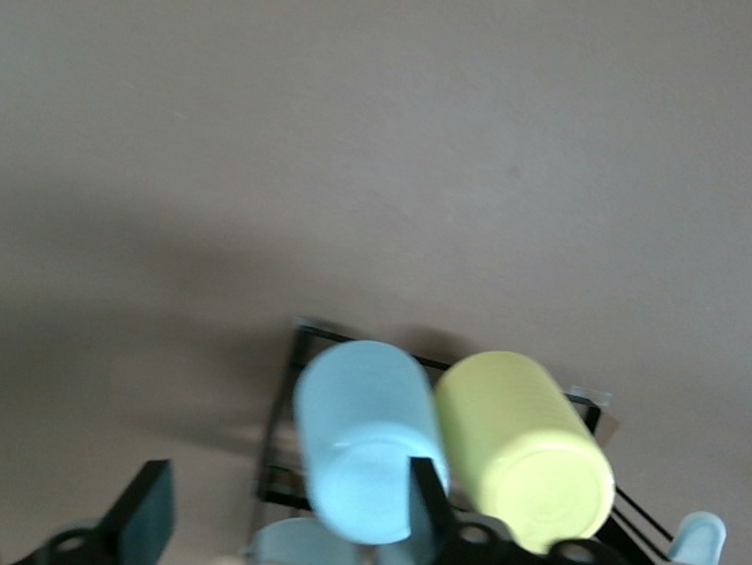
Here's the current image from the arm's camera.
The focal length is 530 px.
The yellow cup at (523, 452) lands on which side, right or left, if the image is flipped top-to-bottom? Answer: right
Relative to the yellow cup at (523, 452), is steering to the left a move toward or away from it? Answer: away from
